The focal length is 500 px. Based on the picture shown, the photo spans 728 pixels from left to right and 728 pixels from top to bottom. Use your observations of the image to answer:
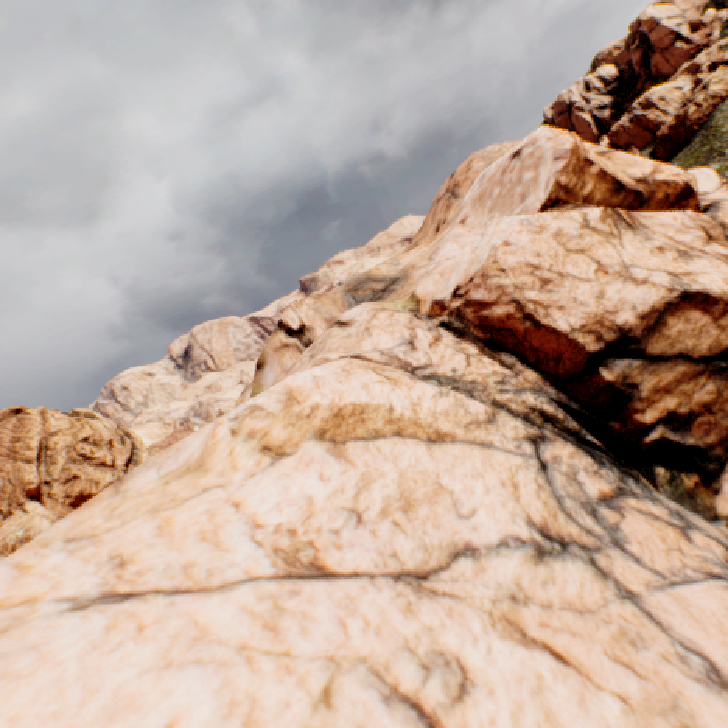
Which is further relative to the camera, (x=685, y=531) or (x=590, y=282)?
(x=590, y=282)

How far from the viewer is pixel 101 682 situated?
506 centimetres

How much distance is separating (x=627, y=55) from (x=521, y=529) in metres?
90.5

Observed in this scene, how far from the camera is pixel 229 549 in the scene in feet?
24.2

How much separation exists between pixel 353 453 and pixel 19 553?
523 centimetres

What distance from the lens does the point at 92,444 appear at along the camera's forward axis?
60964 millimetres

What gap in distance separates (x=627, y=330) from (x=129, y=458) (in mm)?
64979

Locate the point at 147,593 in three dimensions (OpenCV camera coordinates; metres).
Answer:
(-2.62, 2.75, 6.36)

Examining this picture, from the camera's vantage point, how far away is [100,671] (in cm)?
518

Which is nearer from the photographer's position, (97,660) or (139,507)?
(97,660)

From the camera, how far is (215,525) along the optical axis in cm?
791

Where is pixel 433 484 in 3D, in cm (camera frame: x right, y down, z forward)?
(130, 219, 937)

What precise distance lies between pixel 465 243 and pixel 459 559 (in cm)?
1327

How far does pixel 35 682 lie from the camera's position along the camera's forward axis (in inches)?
198

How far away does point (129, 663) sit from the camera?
5291 millimetres

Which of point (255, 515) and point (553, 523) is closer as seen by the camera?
point (255, 515)

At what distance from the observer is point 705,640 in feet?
24.3

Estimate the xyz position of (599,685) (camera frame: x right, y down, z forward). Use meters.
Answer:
(2.96, 3.98, 6.44)

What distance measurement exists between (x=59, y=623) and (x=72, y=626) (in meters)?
0.16

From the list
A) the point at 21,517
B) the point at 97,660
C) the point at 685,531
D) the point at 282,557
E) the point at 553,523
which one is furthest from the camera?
the point at 21,517

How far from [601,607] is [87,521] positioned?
7.93 metres

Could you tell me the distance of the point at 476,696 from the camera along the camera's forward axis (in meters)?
5.86

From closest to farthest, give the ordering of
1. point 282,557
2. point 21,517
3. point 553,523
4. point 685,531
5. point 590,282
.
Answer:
point 282,557, point 553,523, point 685,531, point 590,282, point 21,517
